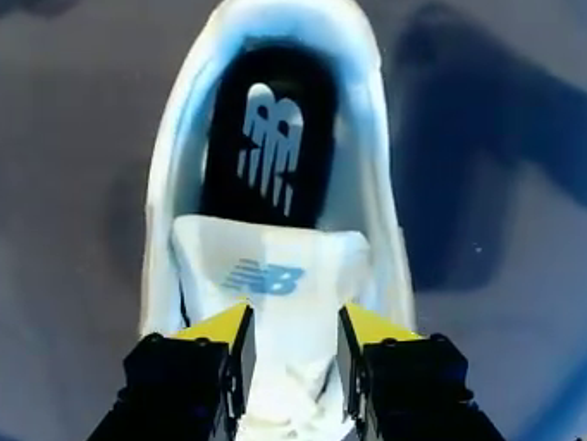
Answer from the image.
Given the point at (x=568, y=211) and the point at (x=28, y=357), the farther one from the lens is the point at (x=568, y=211).
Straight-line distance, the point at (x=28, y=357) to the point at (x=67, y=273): 0.095 meters.
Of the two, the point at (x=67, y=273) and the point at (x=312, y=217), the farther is the point at (x=67, y=273).
